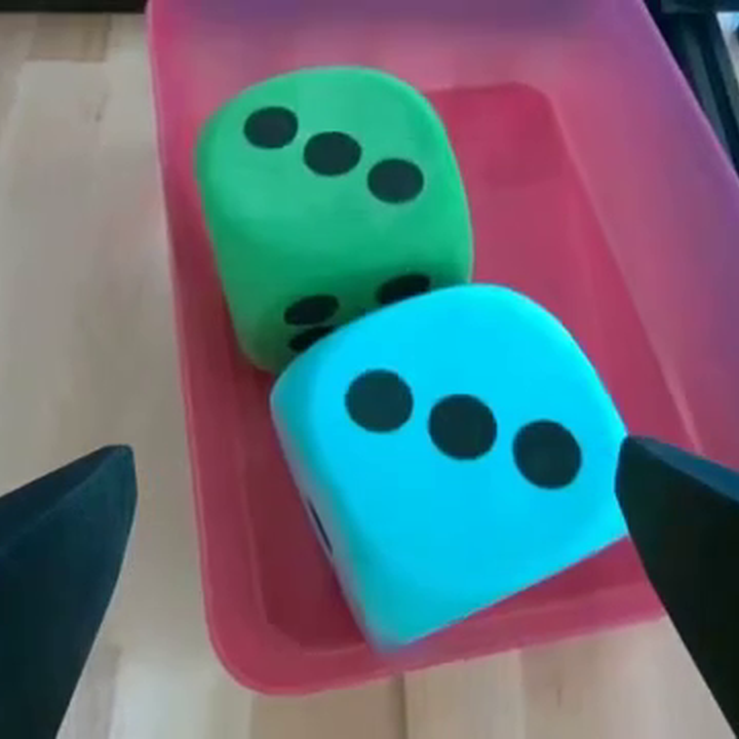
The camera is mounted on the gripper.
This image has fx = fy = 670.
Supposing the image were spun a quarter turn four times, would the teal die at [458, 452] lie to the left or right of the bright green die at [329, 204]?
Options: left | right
right
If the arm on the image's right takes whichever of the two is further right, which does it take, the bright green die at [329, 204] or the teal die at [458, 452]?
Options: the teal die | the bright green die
the teal die
